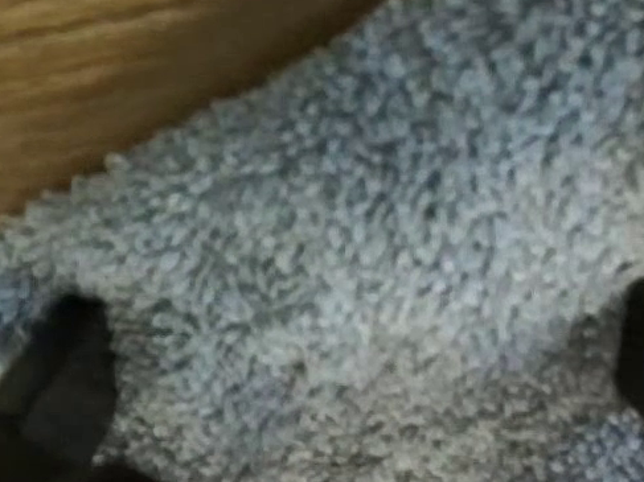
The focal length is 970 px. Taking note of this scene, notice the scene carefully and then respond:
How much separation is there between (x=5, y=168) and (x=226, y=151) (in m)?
0.03

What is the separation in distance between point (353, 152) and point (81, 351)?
45mm

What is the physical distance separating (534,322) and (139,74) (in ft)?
0.22

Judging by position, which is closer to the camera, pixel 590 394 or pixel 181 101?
pixel 181 101

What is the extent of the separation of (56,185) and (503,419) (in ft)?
0.26

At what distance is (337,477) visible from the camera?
16.3cm

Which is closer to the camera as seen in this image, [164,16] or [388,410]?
[164,16]

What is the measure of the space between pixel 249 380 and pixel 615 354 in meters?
0.06

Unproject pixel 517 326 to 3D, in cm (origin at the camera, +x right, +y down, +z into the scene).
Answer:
(2.8, 1.2, 14.6)

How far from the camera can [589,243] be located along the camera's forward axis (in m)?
0.14

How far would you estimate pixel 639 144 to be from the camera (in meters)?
0.14

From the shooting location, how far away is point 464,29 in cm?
12.5

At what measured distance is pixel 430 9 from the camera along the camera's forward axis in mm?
125

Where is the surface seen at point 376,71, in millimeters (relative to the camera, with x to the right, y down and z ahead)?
(7, -22, 126)

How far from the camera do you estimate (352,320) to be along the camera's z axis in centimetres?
14.0

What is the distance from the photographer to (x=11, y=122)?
13.2cm

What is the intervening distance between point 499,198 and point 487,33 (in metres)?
0.02

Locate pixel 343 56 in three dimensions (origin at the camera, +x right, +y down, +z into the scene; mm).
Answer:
(3, -24, 126)

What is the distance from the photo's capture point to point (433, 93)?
0.415 feet

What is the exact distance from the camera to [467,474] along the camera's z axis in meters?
0.16
